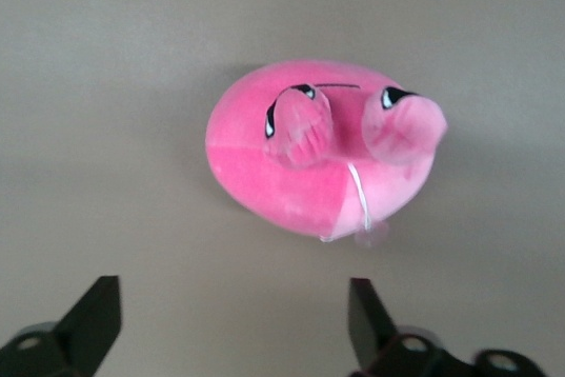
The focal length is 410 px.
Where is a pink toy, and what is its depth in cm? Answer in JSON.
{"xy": [321, 144], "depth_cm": 22.9}
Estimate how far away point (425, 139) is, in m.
0.228
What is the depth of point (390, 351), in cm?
10.5
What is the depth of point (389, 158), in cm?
24.0
